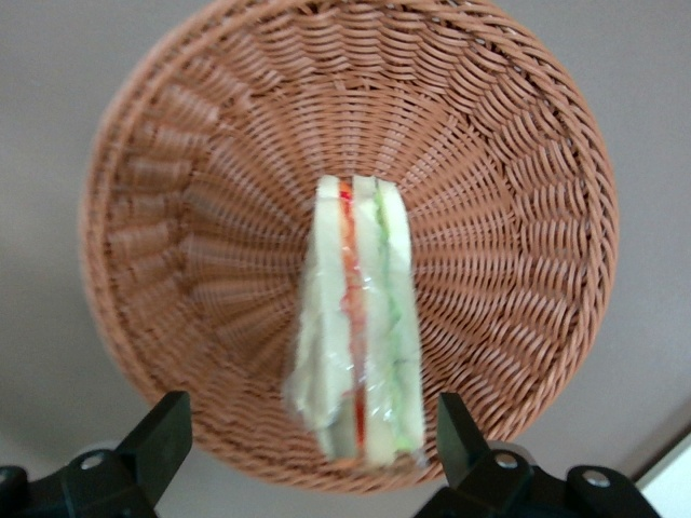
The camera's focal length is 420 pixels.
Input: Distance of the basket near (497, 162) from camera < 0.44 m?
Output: yes
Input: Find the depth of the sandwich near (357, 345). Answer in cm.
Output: 17.8
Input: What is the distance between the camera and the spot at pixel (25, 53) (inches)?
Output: 10.0
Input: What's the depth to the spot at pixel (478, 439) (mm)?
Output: 116
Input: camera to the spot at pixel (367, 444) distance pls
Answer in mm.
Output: 168
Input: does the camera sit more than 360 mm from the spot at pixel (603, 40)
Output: no
